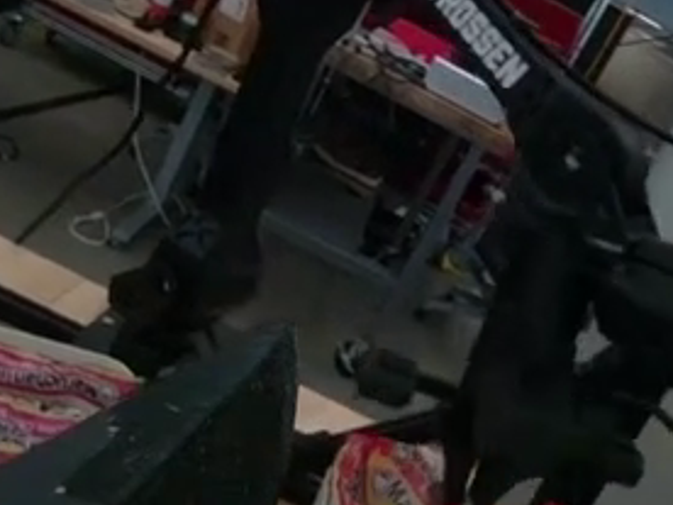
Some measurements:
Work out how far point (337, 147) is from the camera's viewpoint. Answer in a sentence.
I'd say 3.51 metres.
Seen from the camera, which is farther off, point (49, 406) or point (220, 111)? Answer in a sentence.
That would be point (220, 111).
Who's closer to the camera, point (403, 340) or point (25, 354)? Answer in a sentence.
Point (25, 354) is closest.
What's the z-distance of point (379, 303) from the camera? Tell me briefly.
3.60 metres from the camera.
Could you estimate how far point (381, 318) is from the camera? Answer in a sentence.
I'd estimate 3.46 metres.
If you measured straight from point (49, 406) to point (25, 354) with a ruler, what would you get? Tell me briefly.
Straight line: 0.05 metres.
